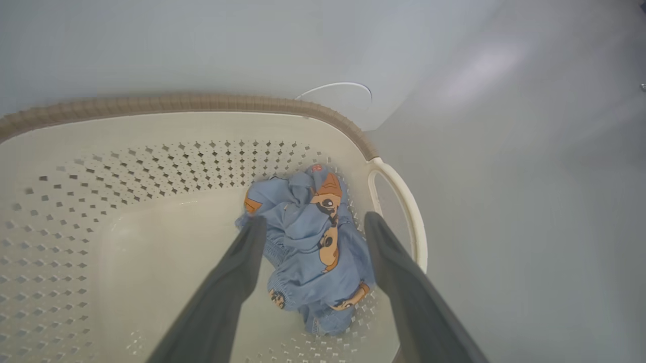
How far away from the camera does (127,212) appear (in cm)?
26.7

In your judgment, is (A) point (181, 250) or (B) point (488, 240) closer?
(A) point (181, 250)

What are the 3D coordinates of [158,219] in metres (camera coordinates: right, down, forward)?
(-0.196, 0.030, 0.289)

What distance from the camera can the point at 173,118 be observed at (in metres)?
0.19

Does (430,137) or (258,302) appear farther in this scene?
(430,137)

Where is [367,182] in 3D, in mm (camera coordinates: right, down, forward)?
(39, -10, 224)

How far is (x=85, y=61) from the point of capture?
0.14 m

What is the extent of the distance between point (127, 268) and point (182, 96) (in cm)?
20.8

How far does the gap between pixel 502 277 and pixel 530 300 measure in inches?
2.37

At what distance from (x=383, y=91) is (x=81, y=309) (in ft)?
1.23

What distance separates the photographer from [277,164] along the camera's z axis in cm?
27.6

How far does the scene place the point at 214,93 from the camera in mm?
201

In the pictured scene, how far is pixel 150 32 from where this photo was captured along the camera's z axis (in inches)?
5.47

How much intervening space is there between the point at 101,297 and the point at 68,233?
7.7cm

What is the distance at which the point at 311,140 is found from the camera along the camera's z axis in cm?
24.0

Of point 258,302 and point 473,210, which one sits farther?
point 473,210

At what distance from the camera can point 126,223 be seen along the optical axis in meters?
0.27
